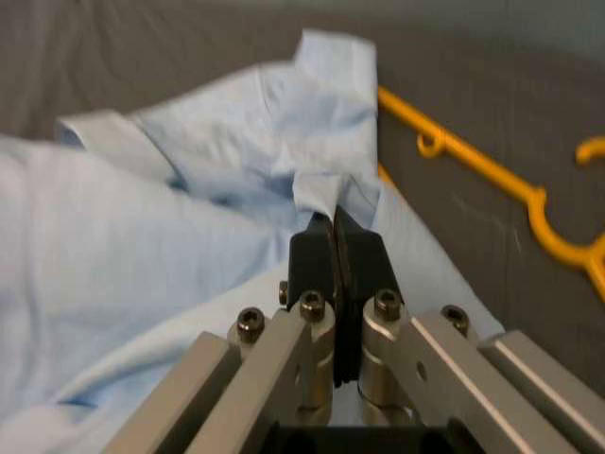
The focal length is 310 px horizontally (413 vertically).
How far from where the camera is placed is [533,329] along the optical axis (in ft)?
0.744

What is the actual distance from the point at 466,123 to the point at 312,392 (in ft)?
0.995

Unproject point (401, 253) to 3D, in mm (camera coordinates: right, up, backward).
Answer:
(69, -12, -209)

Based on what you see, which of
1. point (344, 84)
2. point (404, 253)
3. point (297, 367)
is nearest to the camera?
point (297, 367)

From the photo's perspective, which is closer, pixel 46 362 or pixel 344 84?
pixel 46 362

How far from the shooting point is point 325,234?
12.4cm

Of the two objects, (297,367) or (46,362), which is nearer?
(297,367)

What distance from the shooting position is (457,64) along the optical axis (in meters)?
0.354

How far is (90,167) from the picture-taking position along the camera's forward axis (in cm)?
23.3

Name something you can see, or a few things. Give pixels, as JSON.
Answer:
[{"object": "yellow hanger", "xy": [497, 173]}, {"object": "shirt", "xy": [327, 194]}]

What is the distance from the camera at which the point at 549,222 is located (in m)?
0.262

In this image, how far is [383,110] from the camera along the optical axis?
1.040 ft

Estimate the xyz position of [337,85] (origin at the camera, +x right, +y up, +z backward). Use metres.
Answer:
(0.036, 0.104, -0.299)

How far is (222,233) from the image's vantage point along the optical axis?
21.1 centimetres

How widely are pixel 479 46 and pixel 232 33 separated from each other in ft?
1.062

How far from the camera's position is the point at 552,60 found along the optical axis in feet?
1.149

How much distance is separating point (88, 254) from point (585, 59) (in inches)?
20.74

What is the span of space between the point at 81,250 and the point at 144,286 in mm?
51
